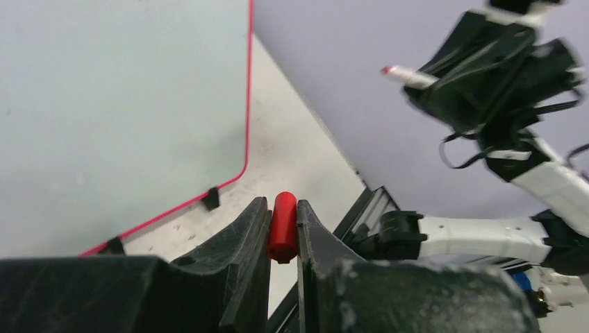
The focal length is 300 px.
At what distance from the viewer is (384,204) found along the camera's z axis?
0.838 m

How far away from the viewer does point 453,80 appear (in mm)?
235

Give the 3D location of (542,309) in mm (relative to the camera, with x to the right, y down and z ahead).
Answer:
(956, 534, 1136)

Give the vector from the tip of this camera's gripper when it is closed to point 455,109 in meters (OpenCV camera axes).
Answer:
(0.147, -0.070, 0.111)

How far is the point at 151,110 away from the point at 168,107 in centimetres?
1.9

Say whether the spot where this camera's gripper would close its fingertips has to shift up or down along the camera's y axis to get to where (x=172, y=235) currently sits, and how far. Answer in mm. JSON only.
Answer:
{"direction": "down", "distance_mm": 67}

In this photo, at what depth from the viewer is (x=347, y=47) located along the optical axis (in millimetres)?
793

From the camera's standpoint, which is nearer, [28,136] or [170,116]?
[28,136]

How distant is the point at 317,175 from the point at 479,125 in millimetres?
425

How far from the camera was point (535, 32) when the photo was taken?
0.811ft

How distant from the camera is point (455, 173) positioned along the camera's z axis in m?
0.770

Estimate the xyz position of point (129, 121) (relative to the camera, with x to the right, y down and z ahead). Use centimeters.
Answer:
(-15.4, -4.6, 28.1)

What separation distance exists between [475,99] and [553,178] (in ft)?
0.700

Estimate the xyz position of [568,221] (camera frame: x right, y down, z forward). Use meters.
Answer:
(0.398, 0.074, 0.428)

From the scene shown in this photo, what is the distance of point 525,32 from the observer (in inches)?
9.88

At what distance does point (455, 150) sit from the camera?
0.753m

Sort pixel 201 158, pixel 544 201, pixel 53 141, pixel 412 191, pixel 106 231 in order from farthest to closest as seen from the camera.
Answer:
pixel 412 191 → pixel 544 201 → pixel 201 158 → pixel 106 231 → pixel 53 141

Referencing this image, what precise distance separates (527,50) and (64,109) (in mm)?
386

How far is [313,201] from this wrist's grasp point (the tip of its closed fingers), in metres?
0.480

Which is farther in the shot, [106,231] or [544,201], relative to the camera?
[544,201]

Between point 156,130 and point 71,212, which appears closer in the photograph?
point 71,212

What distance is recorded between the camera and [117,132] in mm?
275

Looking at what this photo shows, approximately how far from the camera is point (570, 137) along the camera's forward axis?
24.20 inches

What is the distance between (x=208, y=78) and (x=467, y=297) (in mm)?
358

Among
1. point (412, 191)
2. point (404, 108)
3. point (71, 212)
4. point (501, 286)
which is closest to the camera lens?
point (501, 286)

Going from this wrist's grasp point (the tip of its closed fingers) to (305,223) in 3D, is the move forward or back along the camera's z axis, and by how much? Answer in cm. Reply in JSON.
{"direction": "back", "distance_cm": 4.4}

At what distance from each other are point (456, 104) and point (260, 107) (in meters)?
0.464
